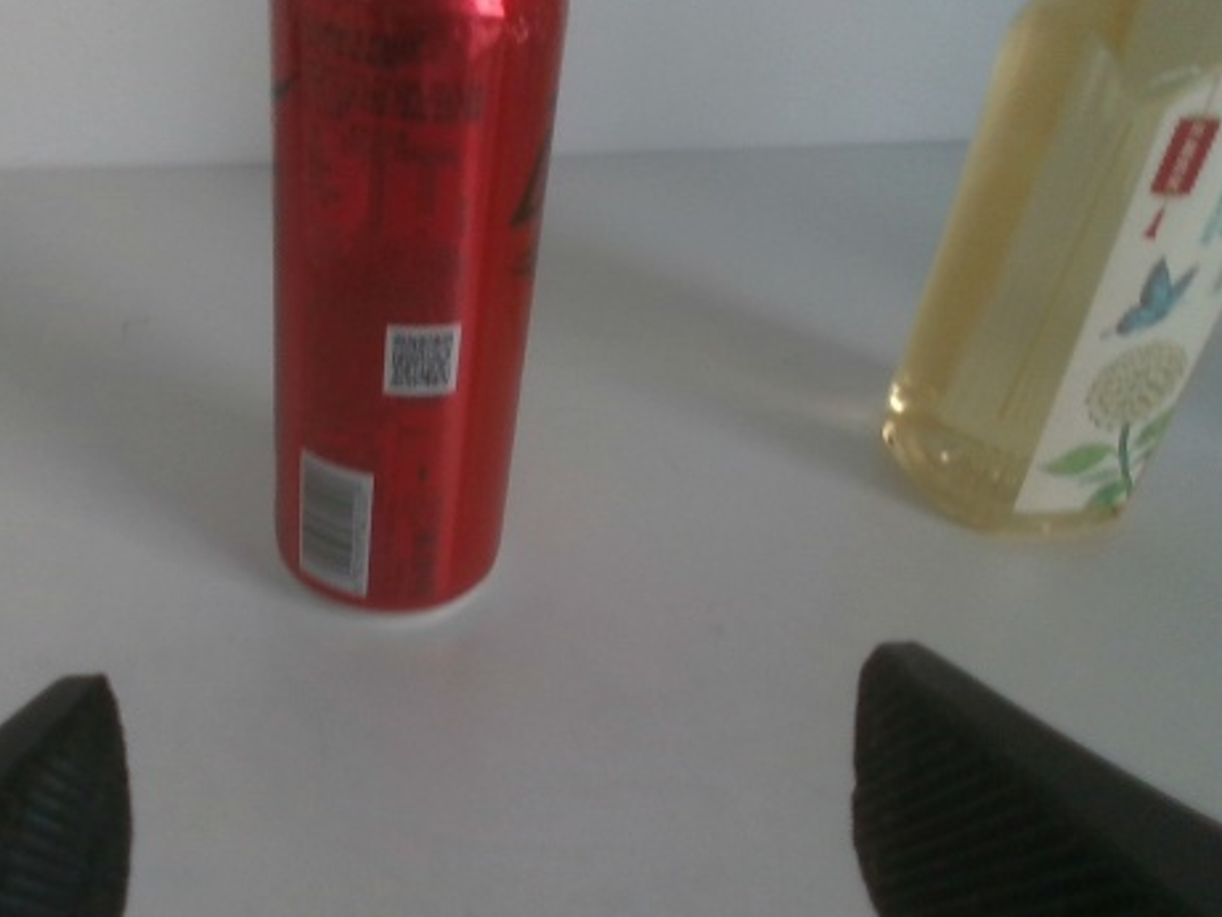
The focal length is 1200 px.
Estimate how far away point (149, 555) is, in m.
0.297
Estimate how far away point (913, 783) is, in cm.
10.4
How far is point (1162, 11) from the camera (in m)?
0.266
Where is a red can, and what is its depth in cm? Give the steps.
Position in the image: (404, 279)
Opposite edges: (277, 287), (531, 287)
Span in the image = 531 - 277 = 254 px
Actual span: about 5.1 cm
Depth = focal length * actual span / span in the image = 1200 * 5.1 / 254 = 24.1 cm
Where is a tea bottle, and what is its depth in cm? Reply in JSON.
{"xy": [1109, 255], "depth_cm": 29.1}
